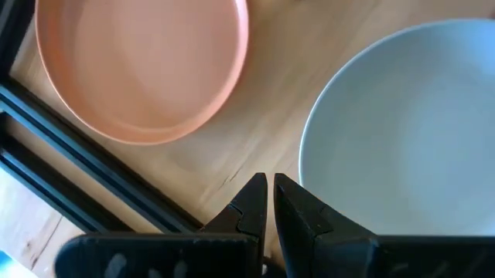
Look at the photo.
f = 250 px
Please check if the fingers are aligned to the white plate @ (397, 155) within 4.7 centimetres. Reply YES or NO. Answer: NO.
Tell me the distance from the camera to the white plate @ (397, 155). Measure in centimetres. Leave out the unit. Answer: 20.1
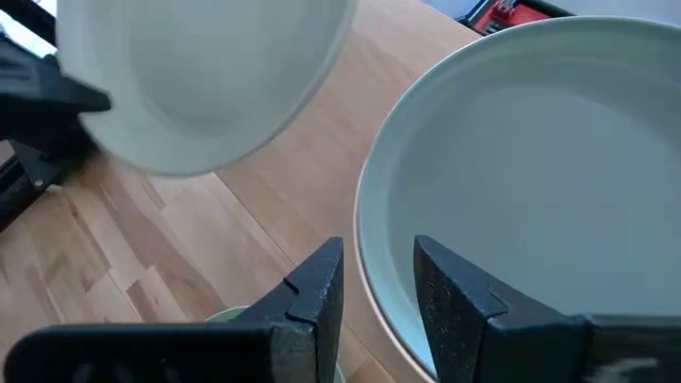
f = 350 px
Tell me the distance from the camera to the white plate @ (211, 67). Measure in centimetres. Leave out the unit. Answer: 19.6
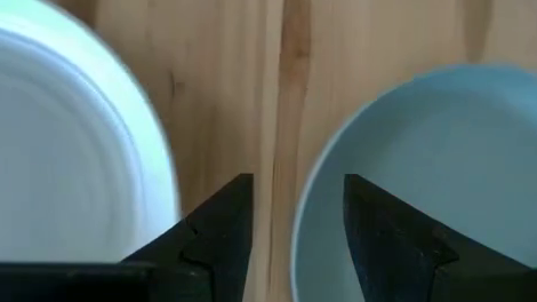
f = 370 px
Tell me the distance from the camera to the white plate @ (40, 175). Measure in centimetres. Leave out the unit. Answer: 16.5
